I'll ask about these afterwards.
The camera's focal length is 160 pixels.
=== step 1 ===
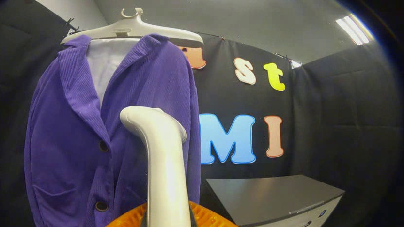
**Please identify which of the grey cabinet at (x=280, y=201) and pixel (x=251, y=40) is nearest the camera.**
Closer: the grey cabinet at (x=280, y=201)

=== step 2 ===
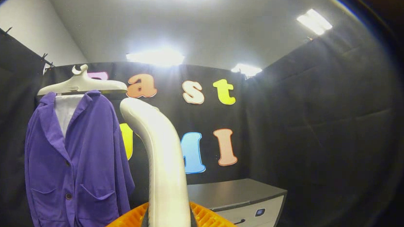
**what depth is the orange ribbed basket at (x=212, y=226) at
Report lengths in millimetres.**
It's roughly 79 millimeters from the lens.

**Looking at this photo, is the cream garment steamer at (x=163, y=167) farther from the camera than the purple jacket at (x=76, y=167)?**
Nope.

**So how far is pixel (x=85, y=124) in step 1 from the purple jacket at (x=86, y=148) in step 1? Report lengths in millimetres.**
Somewhere around 44 millimeters.

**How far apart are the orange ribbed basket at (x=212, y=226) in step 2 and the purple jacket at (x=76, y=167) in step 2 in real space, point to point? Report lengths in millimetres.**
Roughly 442 millimeters in a straight line.

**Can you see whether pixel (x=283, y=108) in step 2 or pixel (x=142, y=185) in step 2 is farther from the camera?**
Pixel (x=283, y=108) in step 2 is the farther one.

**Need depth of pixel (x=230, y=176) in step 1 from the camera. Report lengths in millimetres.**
It's 787 millimeters away.

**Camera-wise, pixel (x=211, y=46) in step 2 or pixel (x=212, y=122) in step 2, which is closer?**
Pixel (x=212, y=122) in step 2 is nearer.

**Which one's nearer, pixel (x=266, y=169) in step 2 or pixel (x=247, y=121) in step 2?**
The closer one is pixel (x=266, y=169) in step 2.

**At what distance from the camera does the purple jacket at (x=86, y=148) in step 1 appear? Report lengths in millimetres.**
200 millimeters from the camera.

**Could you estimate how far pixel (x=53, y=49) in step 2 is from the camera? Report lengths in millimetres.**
Maybe 1189 millimeters.

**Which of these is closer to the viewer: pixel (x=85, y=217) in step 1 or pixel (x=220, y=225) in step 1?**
Pixel (x=220, y=225) in step 1 is nearer the lens.

